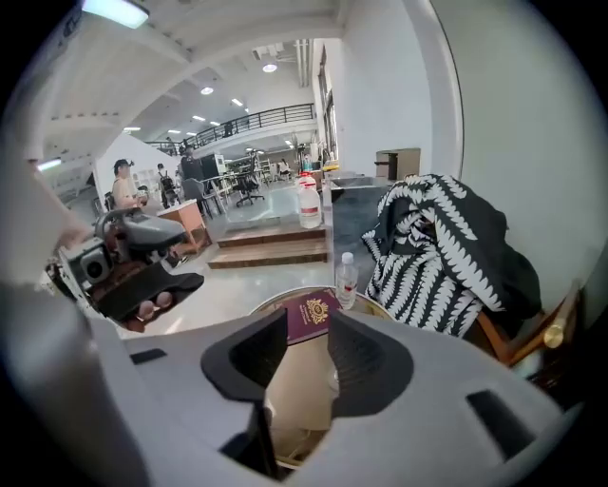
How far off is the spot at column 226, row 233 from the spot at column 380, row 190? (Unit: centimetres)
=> 211.4 cm
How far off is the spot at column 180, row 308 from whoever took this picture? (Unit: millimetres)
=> 1162 mm
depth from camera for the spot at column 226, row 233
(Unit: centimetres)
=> 204.1 cm
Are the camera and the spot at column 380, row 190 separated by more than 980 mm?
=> no
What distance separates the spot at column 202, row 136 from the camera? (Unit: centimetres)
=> 451.8 cm
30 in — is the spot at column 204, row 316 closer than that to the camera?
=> no
